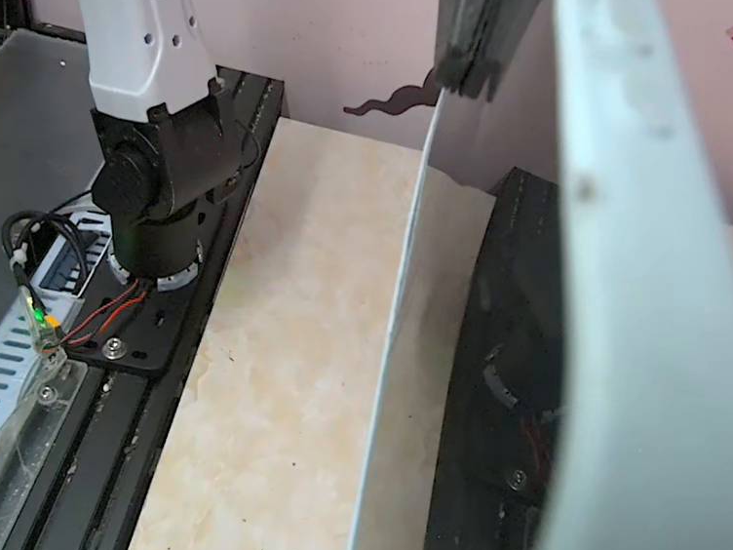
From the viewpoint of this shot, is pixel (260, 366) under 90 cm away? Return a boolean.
True
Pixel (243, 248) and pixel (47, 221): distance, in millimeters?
154 mm
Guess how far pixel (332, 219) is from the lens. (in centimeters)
61.7 cm
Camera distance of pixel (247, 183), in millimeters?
628 mm
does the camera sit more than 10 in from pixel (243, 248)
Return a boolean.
True
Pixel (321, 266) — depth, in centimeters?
56.9 cm
